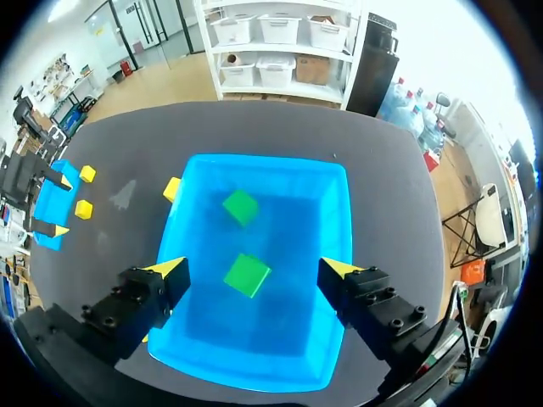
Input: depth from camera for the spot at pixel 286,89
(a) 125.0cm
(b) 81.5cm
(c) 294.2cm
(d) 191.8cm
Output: a
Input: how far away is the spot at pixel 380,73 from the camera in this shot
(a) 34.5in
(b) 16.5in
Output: a
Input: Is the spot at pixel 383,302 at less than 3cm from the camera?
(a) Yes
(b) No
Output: b
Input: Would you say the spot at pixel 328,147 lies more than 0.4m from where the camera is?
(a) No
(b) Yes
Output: a
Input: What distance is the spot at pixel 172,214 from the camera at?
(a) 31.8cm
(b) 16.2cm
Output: b
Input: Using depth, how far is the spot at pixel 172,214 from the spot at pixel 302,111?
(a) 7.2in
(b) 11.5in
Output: b
